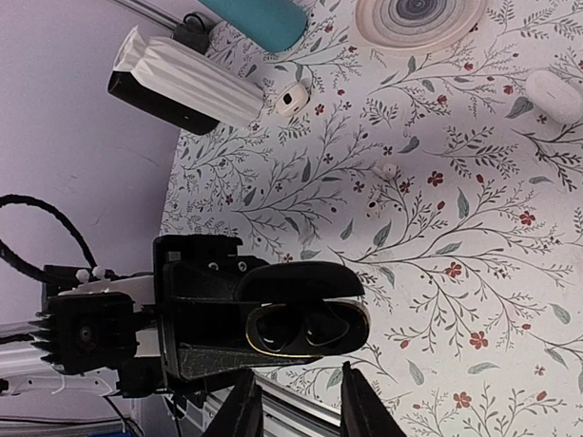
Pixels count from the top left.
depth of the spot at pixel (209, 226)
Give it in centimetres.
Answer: 55.1 cm.
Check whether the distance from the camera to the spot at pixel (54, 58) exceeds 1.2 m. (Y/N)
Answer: N.
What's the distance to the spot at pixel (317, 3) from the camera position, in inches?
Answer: 19.0 in.
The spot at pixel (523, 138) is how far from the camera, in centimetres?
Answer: 25.7 cm.
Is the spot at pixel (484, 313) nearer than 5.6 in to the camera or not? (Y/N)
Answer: N.
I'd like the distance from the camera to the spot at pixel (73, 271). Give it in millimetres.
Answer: 201 mm.
